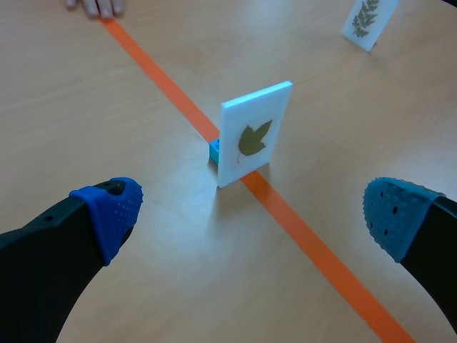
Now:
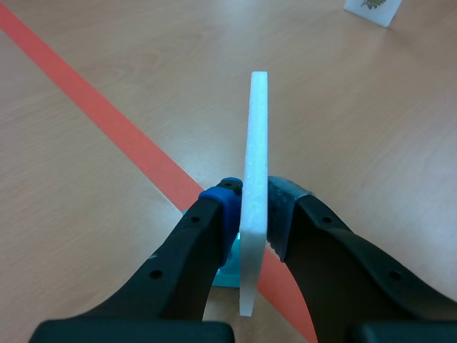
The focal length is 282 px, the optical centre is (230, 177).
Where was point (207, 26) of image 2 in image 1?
[239, 34]
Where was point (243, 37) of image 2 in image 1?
[263, 46]
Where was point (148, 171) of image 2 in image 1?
[193, 122]
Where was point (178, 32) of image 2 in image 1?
[218, 36]
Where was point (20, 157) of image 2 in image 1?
[117, 104]
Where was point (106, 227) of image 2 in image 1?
[167, 148]
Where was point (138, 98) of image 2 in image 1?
[189, 78]
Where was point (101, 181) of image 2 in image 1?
[165, 124]
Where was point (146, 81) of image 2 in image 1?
[195, 68]
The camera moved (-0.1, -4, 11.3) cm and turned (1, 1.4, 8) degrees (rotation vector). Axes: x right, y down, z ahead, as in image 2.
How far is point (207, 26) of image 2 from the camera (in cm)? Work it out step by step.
In image 1: (239, 34)
Lens distortion: small
With the camera's turn undone = (239, 34) rotated by (-1, -1.4, -8) degrees = (213, 41)
Disparity in y = 41 − 26 = 15 px
Pixels from centre = 41 − 177 = -136 px
Depth = (focal length × move down − pixels from centre × move ahead) / disparity = (282 × (-4) − (-136) × 11.3) / 15 = (-1128 − (-1536.8)) / 15 = 408.8 / 15 = 27.3 cm
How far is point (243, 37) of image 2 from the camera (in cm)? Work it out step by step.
In image 1: (263, 46)
Lens distortion: small
With the camera's turn undone = (263, 46) rotated by (-1, -1.4, -8) degrees = (238, 49)
Disparity in y = 49 − 37 = 12 px
Pixels from centre = 49 − 177 = -128 px
Depth = (focal length × move down − pixels from centre × move ahead) / disparity = (282 × (-4) − (-128) × 11.3) / 12 = (-1128 − (-1446.4)) / 12 = 318.4 / 12 = 26.5 cm
